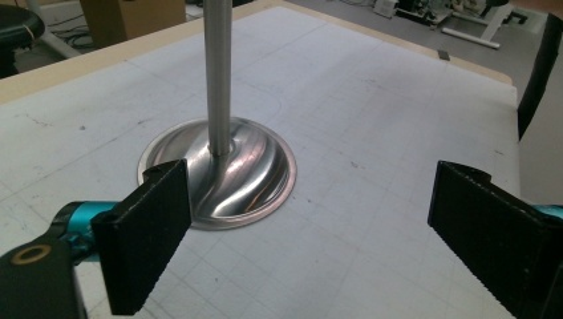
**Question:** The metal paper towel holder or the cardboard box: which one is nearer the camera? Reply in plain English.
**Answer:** That would be the metal paper towel holder.

